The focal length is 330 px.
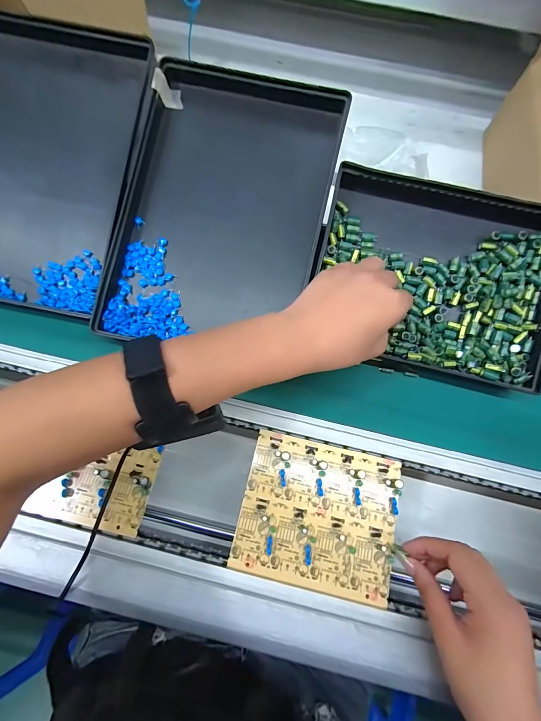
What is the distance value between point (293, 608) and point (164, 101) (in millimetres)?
493

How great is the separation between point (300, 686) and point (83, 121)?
0.640 metres

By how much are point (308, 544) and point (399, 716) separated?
0.794 m

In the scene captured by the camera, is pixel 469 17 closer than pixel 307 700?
No

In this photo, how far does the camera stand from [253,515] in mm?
296

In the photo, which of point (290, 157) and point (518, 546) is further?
point (518, 546)

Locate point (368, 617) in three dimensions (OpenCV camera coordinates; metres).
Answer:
(0.079, 0.206, 0.264)

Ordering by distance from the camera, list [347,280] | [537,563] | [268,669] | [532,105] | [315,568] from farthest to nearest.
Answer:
[532,105]
[537,563]
[268,669]
[315,568]
[347,280]

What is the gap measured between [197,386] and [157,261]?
0.190m

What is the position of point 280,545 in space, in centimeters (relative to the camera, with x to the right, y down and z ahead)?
(0.9, 16.2, 28.9)

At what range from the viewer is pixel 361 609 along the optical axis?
10.57 inches

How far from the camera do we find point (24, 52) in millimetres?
335

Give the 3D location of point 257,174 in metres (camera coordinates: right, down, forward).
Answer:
(-0.013, -0.190, 0.336)

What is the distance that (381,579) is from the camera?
283 mm

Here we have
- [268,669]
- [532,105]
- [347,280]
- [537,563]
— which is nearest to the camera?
[347,280]

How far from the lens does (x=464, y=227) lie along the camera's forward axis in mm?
340

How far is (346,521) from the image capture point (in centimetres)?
29.7

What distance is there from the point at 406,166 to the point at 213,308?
35.6 cm

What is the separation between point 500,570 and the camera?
0.404 meters

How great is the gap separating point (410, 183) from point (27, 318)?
41.9cm

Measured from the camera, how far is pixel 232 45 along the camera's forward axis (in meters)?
0.672

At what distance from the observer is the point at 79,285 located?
1.114 ft
